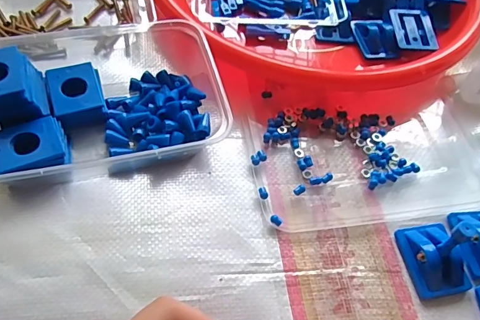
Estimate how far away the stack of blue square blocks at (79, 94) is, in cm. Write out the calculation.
Endpoints: (69, 65), (83, 126)
Actual size ≈ 4.4 cm
Size in pixels = √((83 - 69)² + (126 - 65)²) = 63 px
Focal length ≈ 420 px
Distance = focal length · actual size / size in pixels = 420 · 4.4 / 63 = 29.3 cm
